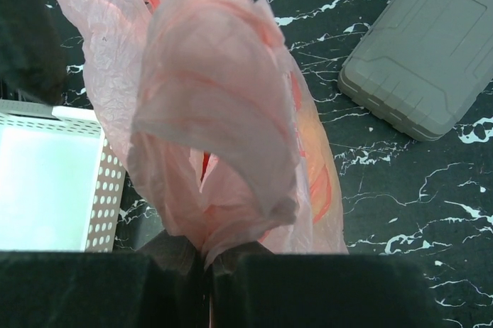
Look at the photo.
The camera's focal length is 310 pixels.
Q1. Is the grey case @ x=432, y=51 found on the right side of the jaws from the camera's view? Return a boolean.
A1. True

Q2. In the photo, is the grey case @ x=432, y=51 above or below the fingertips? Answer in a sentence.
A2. The grey case @ x=432, y=51 appears above the fingertips in the photo.

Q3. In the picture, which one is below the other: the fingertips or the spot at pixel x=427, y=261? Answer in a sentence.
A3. In the picture, the spot at pixel x=427, y=261 is below the fingertips.

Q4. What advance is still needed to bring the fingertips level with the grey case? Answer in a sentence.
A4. Projected onto the approach axis, the distance from the fingertips to the grey case comes to 7.5 inches.

